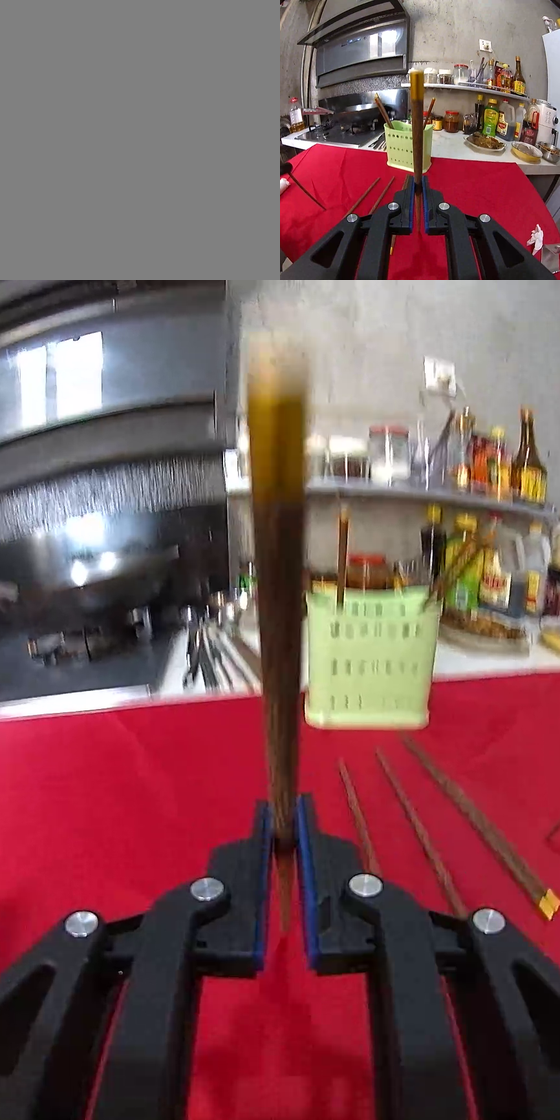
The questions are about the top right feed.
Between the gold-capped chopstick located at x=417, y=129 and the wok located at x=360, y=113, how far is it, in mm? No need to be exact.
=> approximately 656 mm
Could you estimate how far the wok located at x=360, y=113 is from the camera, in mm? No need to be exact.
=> approximately 635 mm
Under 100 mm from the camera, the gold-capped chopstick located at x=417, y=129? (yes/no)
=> yes
